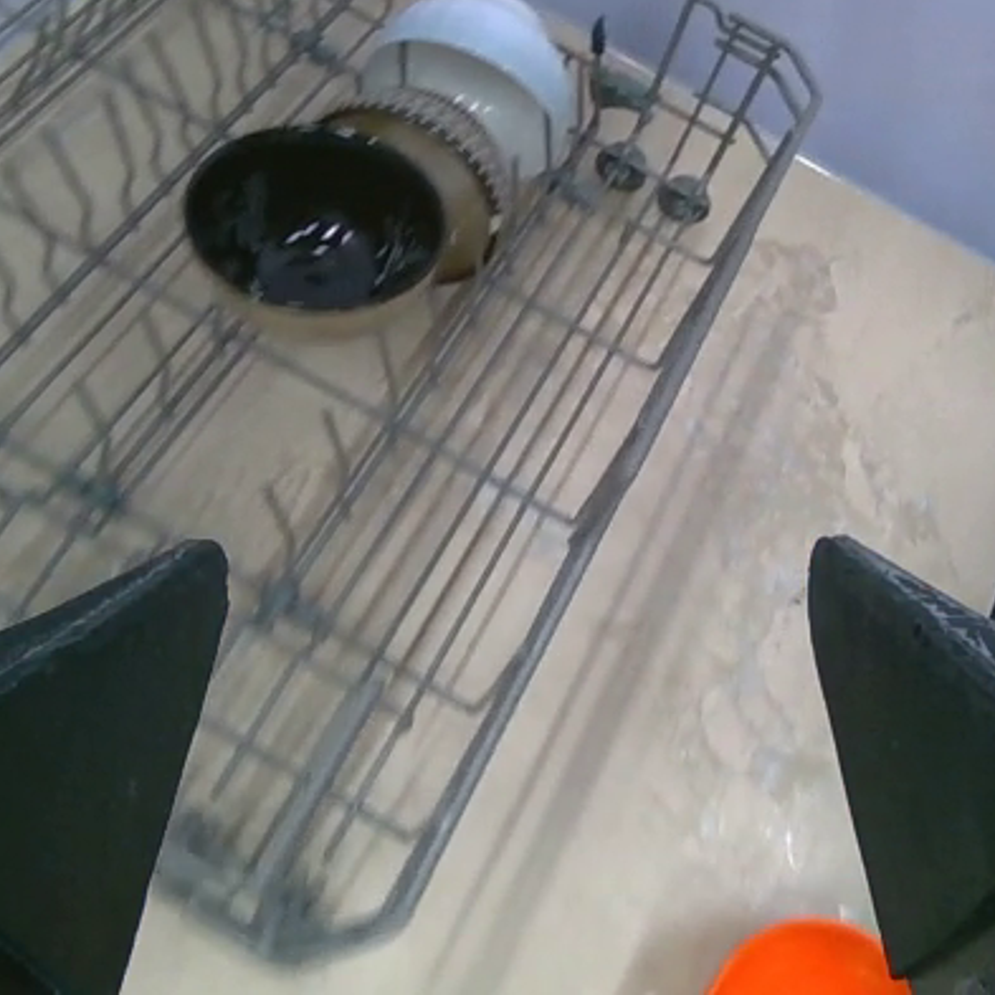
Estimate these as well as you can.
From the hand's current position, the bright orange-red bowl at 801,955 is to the right.
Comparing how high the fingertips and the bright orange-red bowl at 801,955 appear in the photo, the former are higher.
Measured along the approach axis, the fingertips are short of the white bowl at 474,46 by 38.9 cm.
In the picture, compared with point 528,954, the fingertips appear higher.
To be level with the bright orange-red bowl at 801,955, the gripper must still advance 2.8 cm.
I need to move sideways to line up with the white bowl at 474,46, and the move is 3.8 cm to the left.
